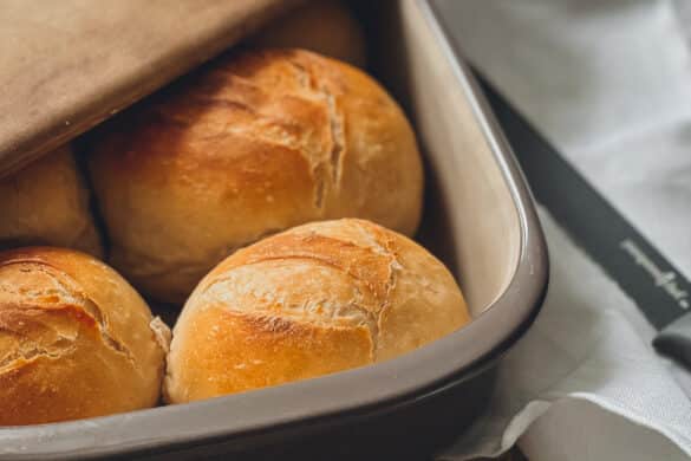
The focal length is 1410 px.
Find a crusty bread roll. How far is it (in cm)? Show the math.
Position in the image: (251, 163)
Opposite edges: (99, 206), (406, 121)
Span in the image = sqrt((406 - 99)^2 + (206 - 121)^2) = 319 px
Real span ≈ 9.8 cm
Distance from the camera = focal length * real span / span in the image = 1410 * 9.8 / 319 = 43.3 cm
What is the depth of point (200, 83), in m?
0.45
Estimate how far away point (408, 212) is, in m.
0.45
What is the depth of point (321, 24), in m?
0.51
